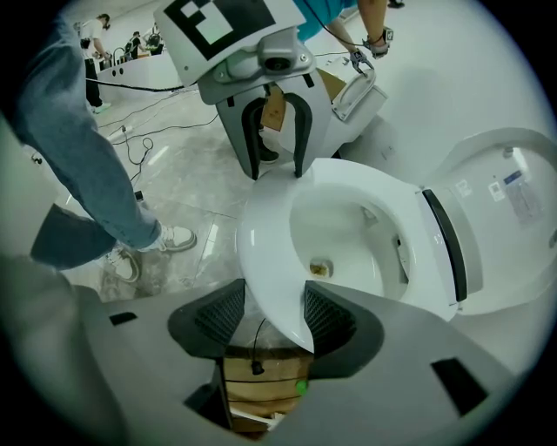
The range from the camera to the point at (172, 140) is 722mm.
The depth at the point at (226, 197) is 643mm.
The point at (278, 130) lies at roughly 1155mm from the camera.
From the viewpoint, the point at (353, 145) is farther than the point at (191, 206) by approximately 383mm.
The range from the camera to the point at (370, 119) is 664mm.
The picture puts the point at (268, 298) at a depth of 108mm.
